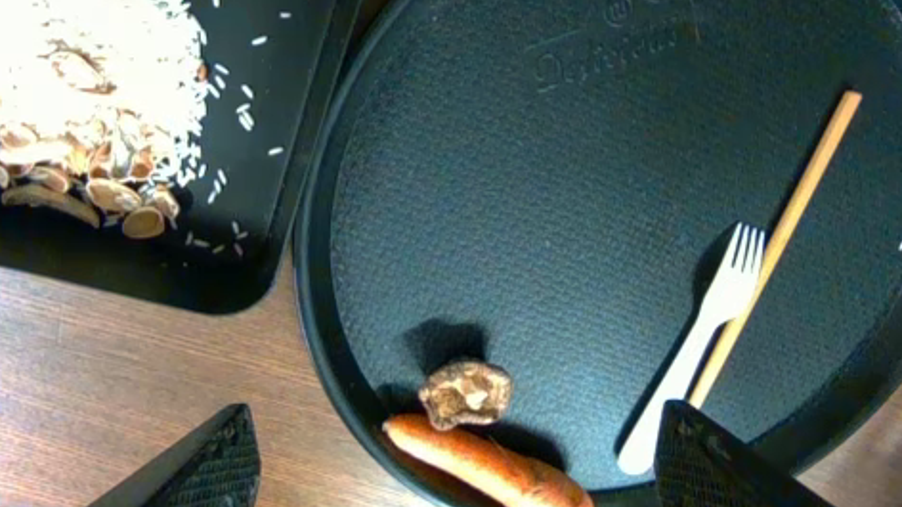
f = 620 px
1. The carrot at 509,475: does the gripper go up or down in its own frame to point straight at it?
down
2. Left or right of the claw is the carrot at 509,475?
right
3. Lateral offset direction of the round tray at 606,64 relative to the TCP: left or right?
right
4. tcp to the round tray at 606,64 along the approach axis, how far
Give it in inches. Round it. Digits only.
9
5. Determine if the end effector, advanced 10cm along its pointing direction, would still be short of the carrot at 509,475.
yes
